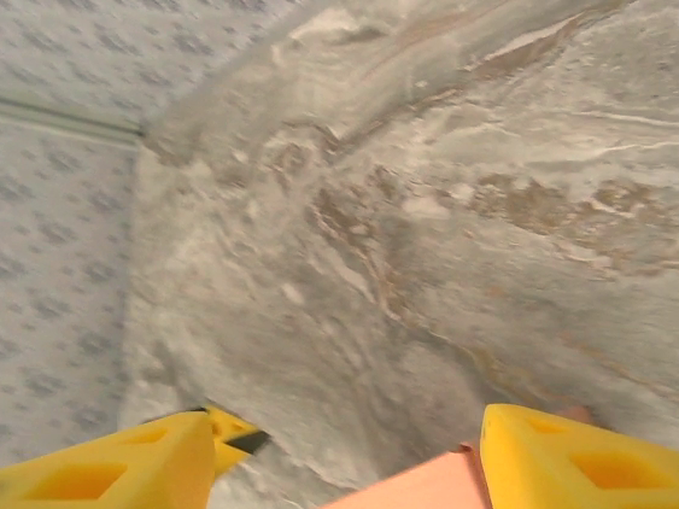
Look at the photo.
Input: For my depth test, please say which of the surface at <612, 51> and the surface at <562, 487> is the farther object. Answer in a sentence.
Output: The surface at <612, 51> is deeper.
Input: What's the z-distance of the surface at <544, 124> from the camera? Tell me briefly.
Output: Depth: 26.0 centimeters.
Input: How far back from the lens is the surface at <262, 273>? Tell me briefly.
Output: Somewhere near 46.0 centimeters.
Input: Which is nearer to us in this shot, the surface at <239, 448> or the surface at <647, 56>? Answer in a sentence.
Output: The surface at <647, 56> is closest.
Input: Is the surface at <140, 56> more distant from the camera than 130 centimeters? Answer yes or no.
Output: No.
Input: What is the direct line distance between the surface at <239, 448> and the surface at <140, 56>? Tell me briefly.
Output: Best guess: 50.4 centimeters.
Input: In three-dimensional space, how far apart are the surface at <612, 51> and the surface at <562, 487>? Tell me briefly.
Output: Just about 24.6 centimeters.
